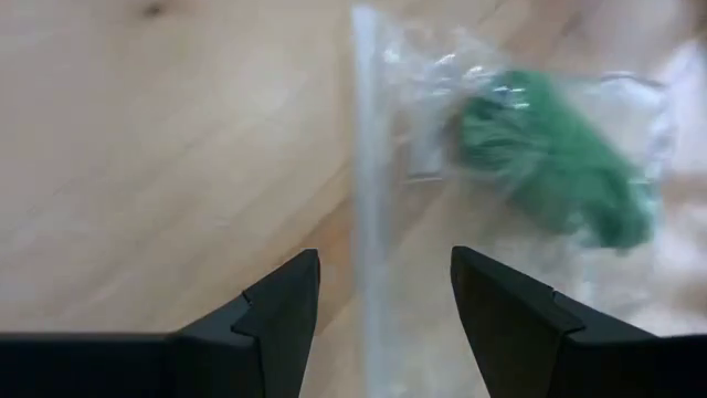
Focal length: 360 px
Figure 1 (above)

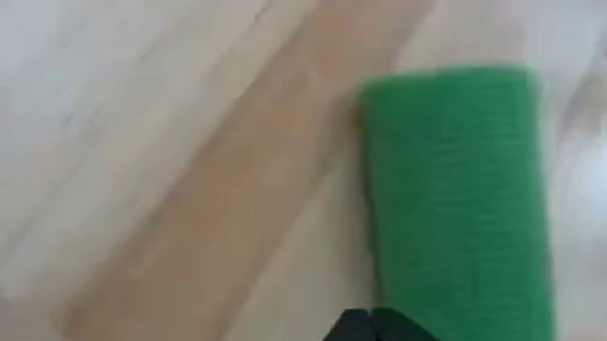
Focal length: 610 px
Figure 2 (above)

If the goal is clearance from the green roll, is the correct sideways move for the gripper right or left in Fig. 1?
left
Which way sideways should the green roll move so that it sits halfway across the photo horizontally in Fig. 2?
left
